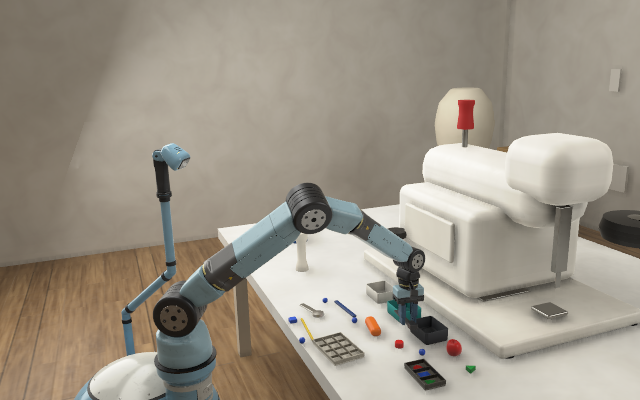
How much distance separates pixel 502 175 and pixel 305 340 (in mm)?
921

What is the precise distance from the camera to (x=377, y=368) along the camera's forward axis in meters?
1.717

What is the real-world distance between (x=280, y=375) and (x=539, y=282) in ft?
5.188

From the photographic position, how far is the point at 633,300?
2134mm

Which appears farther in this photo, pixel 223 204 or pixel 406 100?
pixel 406 100

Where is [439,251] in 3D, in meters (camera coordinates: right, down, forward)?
(0.466, 0.201, 2.150)

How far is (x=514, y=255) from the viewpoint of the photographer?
2.059m

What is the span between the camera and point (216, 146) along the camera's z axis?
17.494 ft

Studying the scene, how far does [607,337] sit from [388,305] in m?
0.747

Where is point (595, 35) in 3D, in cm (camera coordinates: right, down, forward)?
(258.9, -154.6, 518.5)

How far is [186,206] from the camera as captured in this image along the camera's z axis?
5.357 meters

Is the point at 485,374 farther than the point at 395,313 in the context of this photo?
No

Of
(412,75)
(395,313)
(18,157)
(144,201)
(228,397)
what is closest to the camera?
(395,313)

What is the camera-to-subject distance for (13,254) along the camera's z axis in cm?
488.8

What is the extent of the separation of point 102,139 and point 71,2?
116.5 centimetres

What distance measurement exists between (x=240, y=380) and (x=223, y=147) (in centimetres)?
279.8

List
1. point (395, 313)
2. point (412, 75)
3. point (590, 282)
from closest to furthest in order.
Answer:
point (395, 313) < point (590, 282) < point (412, 75)

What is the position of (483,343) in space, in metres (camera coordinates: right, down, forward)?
(0.538, 0.472, 1.816)

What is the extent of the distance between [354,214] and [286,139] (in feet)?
13.296

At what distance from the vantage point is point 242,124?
5.377 meters

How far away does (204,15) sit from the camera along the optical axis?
5023 mm

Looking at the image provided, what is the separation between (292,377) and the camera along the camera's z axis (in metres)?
3.072
